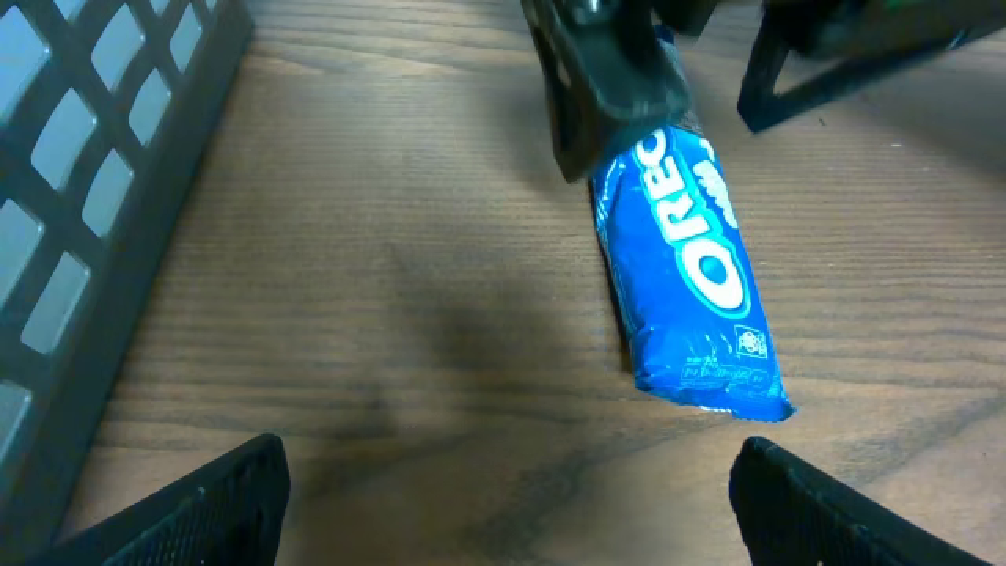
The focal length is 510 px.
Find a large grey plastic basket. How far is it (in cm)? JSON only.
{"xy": [117, 65], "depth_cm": 14.6}
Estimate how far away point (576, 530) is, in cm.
16.6
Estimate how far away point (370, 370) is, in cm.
18.5
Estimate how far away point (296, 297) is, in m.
0.196
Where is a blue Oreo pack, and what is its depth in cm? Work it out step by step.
Position in the image: (679, 264)
Endpoints: (619, 305), (748, 265)
Apparent size = sqrt((748 - 619)^2 + (305 - 265)^2) = 135 px
True size: about 4.9 cm
Distance from the camera = focal length * true size / apparent size = 510 * 4.9 / 135 = 18.5 cm
